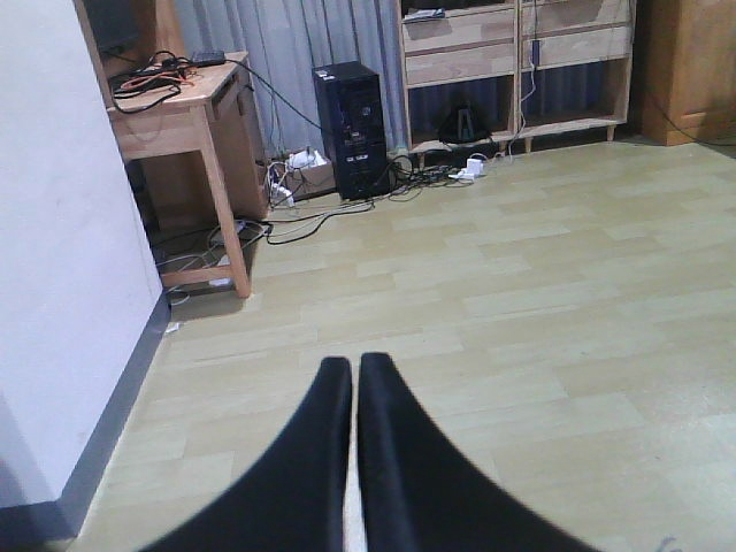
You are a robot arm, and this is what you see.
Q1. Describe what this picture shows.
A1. A room with a pale wood-look floor, a wooden desk with cables on it, a black computer tower by a curtain, wooden shelving at the back, and two dark gripper fingers in the foreground.

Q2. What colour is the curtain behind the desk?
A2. The curtain is a greyish blue.

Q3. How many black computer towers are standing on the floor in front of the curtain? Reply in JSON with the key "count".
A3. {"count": 1}

Q4. Does pixel <573, 443> or the spot seen at <518, 56> sit farther from the camera?
A4. The spot seen at <518, 56>

